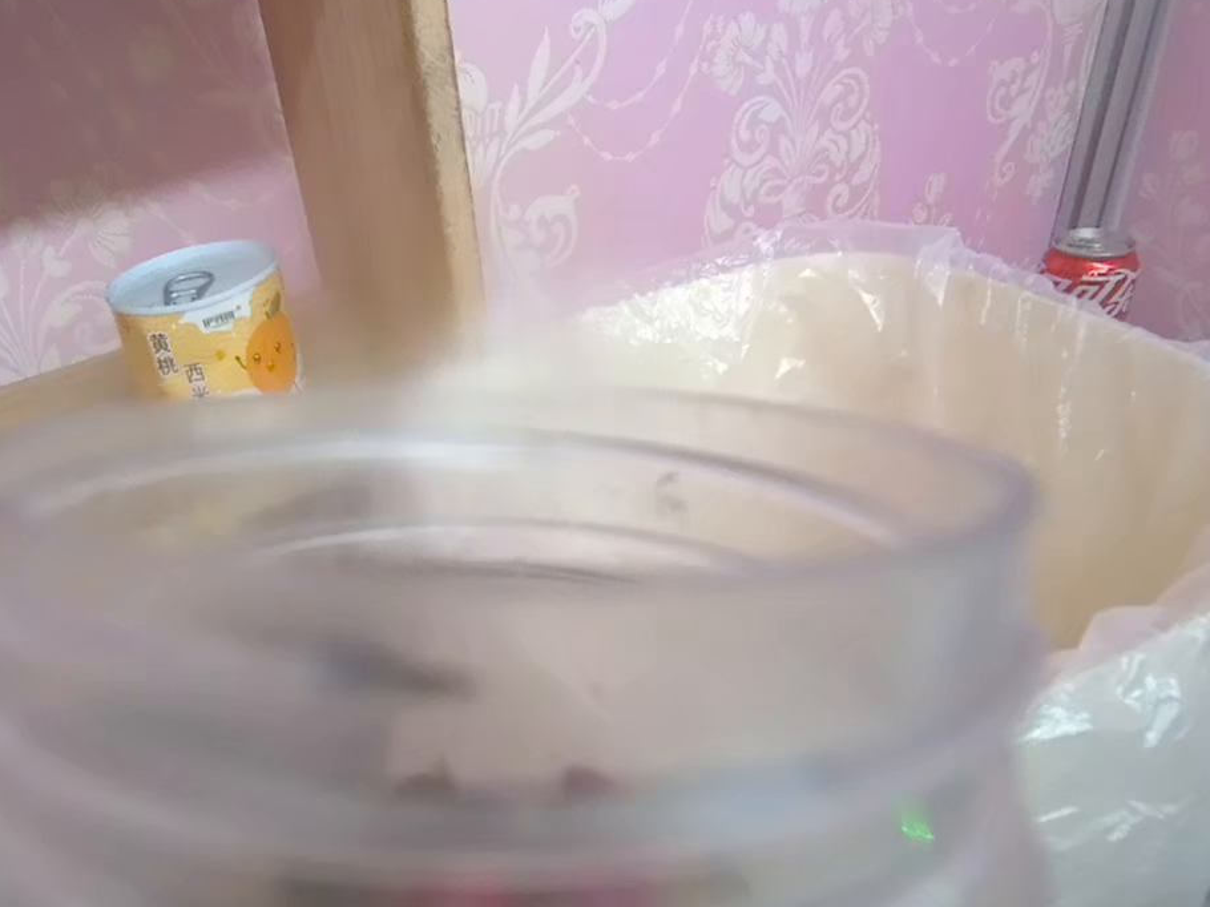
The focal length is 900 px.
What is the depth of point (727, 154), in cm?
65.3
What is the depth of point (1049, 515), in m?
0.291
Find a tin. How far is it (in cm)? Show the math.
Position in the image: (198, 303)
Opposite edges: (122, 342), (286, 310)
Apparent size = √((286 - 122)² + (342 - 310)²) = 167 px
Physical size ≈ 6.8 cm
Depth = focal length × physical size / apparent size = 900 × 6.8 / 167 = 36.6 cm
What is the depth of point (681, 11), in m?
0.588
